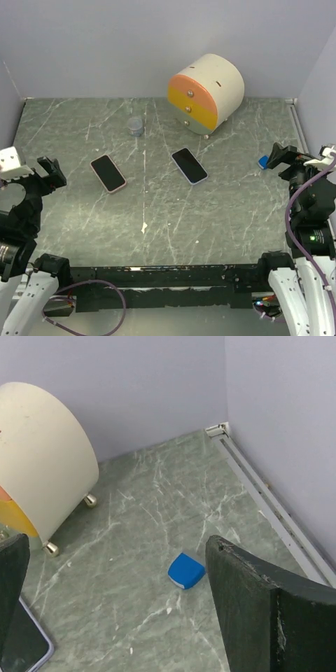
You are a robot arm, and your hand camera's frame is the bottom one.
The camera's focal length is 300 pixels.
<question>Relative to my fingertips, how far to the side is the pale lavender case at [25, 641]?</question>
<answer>Left by 0.15 metres.</answer>
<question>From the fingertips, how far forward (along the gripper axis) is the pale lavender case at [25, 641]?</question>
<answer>Approx. 0.05 metres.</answer>
